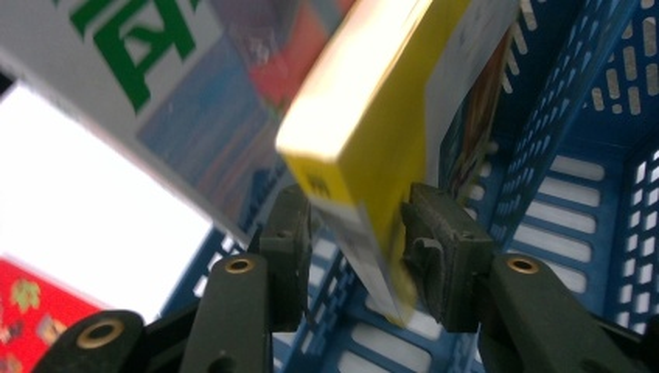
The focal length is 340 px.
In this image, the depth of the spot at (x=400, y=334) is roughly 25 centimetres.
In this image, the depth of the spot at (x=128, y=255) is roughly 33 centimetres.
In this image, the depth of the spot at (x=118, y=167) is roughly 39 centimetres.
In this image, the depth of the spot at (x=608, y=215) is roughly 26 centimetres.
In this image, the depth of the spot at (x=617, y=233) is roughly 24 centimetres.
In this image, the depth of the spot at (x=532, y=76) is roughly 24 centimetres.
